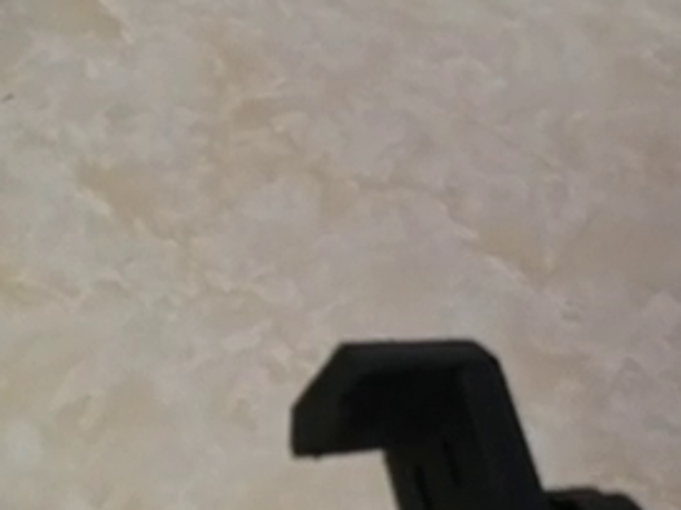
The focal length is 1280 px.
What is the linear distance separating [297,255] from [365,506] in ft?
0.310

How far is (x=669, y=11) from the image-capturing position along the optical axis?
49.8 centimetres

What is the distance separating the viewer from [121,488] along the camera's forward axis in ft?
1.337

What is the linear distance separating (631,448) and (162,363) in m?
0.157

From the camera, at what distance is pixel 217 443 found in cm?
41.4

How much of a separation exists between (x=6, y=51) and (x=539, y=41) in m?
0.211

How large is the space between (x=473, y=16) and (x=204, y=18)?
10.7 cm

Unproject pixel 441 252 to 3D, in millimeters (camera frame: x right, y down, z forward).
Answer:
(35, -1, 447)

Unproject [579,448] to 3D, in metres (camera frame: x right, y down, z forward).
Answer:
(0.076, 0.063, 0.408)

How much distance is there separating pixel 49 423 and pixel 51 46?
0.524ft

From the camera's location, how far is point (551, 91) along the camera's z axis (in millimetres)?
480

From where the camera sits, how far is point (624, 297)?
1.427ft

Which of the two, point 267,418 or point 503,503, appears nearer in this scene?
point 503,503

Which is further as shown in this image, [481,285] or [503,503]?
[481,285]

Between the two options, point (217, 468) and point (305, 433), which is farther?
point (217, 468)

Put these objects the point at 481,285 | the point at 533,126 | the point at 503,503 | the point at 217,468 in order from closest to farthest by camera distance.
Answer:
the point at 503,503 < the point at 217,468 < the point at 481,285 < the point at 533,126

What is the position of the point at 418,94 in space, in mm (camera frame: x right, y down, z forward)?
(29, -61, 482)

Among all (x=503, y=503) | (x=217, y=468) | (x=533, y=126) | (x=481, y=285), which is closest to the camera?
(x=503, y=503)

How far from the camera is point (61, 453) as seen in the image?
0.414m

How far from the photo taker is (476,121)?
47.4cm

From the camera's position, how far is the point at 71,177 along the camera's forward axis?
0.469m

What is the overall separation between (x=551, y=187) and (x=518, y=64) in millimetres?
57

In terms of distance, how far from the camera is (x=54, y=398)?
0.424 m
